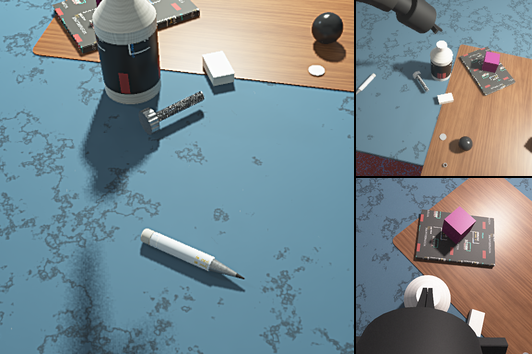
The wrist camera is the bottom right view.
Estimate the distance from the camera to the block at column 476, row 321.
318 millimeters or so.

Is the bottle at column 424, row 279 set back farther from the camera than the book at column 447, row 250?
nope

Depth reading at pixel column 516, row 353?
I'd estimate 324 millimeters.

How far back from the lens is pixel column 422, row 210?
I'd estimate 376 millimeters.

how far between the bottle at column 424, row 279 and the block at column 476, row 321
Close to 155 millimeters.

